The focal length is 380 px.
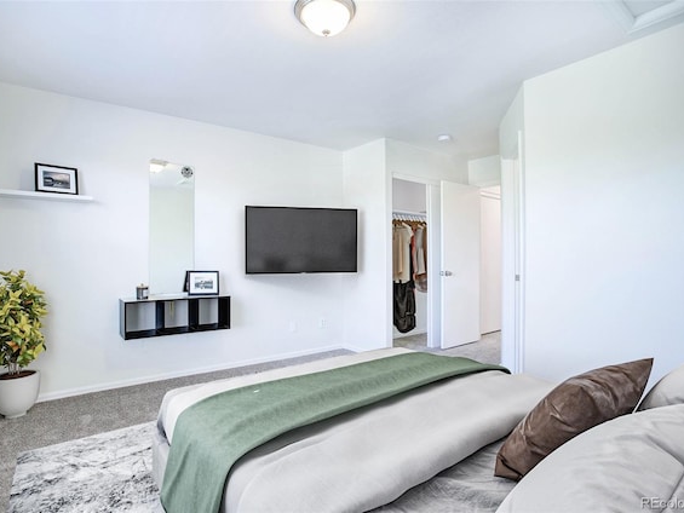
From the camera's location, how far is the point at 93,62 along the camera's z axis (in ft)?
8.37

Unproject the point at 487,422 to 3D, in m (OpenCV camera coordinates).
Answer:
(0.48, 0.56, 1.28)

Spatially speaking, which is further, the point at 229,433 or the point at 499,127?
the point at 499,127

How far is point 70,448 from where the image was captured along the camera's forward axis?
7.10 feet

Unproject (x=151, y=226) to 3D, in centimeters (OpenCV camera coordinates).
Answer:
(-177, -28, 346)

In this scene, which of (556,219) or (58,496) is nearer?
(58,496)

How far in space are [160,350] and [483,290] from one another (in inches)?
172

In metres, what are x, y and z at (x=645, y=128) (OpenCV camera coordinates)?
(1.91, -0.80, 2.43)

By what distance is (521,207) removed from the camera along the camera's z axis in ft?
10.2

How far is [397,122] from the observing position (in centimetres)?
380

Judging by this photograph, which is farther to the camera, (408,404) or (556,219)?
(556,219)

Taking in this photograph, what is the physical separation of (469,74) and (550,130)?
0.73 meters

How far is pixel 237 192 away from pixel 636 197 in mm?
3366

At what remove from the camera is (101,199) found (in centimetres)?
320

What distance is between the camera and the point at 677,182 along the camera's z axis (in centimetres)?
231

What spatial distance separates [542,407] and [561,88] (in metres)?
2.59

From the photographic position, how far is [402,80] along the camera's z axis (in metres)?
2.89

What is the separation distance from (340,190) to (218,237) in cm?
173

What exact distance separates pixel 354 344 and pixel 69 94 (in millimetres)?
3776

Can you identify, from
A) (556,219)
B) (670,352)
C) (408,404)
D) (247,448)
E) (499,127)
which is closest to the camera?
(247,448)

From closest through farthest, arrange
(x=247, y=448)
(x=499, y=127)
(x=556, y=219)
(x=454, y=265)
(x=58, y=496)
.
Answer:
1. (x=247, y=448)
2. (x=58, y=496)
3. (x=556, y=219)
4. (x=499, y=127)
5. (x=454, y=265)

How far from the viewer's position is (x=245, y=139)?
4034mm

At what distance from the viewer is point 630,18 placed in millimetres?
2227
